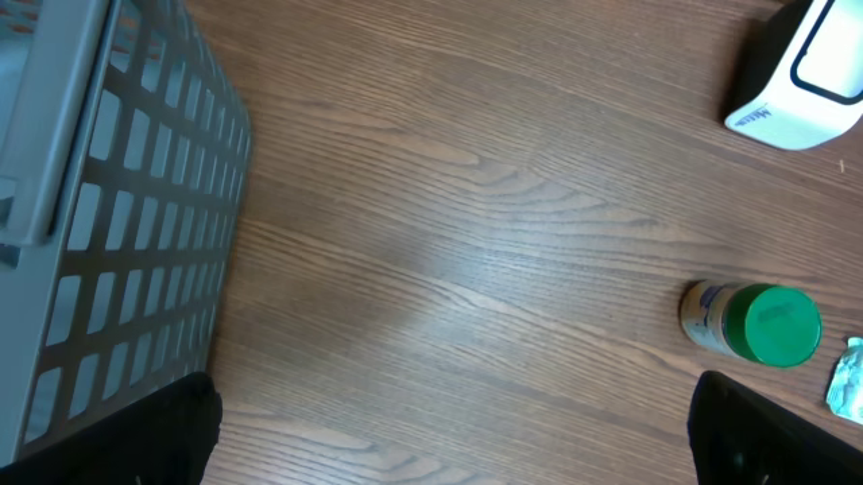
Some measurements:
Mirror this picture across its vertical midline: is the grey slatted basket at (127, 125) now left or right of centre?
right
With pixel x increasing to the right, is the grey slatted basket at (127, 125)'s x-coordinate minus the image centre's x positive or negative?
negative
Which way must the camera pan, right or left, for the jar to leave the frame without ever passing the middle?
left
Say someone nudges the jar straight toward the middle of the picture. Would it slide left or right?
left
